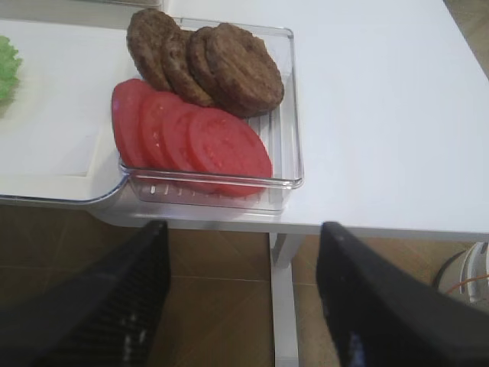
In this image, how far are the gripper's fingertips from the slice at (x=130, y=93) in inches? 7.6
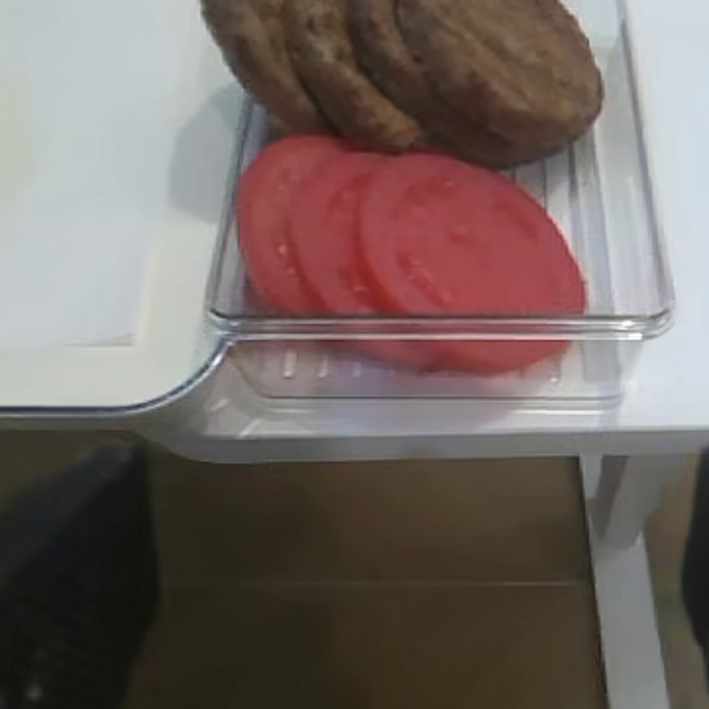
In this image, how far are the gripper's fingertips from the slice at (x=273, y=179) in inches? 7.6
